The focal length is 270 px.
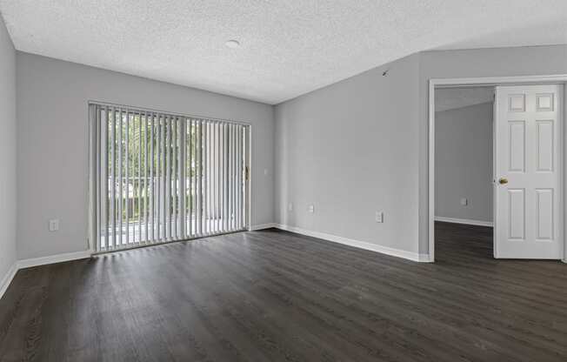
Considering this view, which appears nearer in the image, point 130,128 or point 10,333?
point 10,333

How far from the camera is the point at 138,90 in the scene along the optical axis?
396 centimetres

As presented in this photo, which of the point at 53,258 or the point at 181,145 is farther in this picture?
the point at 181,145

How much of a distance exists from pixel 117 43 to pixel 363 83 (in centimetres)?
313

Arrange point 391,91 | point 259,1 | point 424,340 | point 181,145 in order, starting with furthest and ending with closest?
point 181,145 > point 391,91 > point 259,1 > point 424,340

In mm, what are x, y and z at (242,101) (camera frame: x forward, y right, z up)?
(5160, -787, 1515)

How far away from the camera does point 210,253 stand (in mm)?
3672

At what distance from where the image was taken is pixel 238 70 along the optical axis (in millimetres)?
3805

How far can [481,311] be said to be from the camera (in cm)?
207

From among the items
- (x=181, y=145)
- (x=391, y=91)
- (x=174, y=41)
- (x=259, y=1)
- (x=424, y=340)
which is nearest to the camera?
(x=424, y=340)

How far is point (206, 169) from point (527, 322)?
14.1 feet

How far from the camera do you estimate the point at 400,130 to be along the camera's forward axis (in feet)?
11.5

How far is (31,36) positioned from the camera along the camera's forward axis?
2.84 m

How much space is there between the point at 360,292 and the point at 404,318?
0.49 metres

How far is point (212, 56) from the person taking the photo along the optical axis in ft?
11.0

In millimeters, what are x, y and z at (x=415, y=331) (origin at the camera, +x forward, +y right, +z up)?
(1817, 883, -1006)

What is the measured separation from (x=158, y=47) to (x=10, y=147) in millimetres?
1882

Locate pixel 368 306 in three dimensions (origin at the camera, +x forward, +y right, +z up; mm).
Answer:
(2162, 676, -1003)

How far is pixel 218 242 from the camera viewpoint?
14.1 ft

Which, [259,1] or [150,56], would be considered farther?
[150,56]

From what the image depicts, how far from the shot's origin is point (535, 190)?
10.9 ft

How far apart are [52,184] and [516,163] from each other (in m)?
5.73

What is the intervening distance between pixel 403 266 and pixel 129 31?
389cm
